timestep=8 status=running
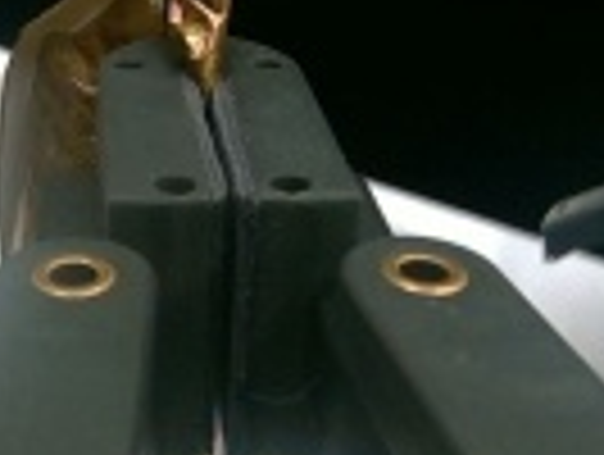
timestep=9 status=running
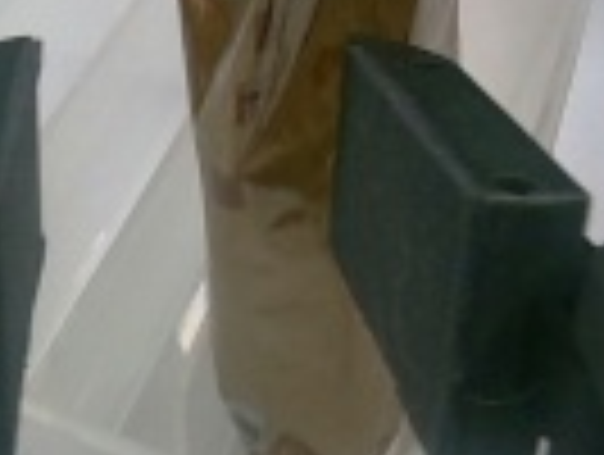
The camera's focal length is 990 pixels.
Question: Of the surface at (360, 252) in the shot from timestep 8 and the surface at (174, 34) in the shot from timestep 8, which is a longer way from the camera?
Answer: The surface at (174, 34) in the shot from timestep 8

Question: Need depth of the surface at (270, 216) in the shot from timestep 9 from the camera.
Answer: 13.4 centimetres

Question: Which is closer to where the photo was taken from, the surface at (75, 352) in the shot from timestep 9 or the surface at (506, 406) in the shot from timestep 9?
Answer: The surface at (506, 406) in the shot from timestep 9

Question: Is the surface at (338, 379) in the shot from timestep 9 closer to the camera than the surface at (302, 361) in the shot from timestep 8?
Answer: No

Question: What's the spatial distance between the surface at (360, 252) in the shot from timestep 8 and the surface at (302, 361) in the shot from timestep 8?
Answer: 1.3 centimetres

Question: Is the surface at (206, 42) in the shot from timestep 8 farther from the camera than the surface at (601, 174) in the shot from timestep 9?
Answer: No

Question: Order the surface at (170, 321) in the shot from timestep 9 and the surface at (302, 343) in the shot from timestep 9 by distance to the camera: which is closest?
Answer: The surface at (302, 343) in the shot from timestep 9

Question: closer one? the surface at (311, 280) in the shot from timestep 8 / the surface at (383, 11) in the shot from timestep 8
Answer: The surface at (311, 280) in the shot from timestep 8

